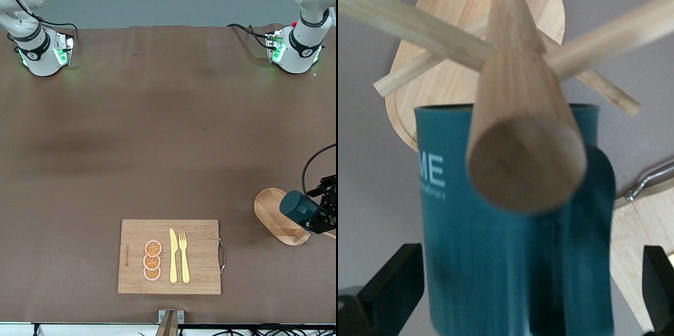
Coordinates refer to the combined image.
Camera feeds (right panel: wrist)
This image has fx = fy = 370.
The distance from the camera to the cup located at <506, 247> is 11.5 centimeters.
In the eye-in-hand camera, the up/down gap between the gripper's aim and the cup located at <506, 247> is 2.9 centimeters up.
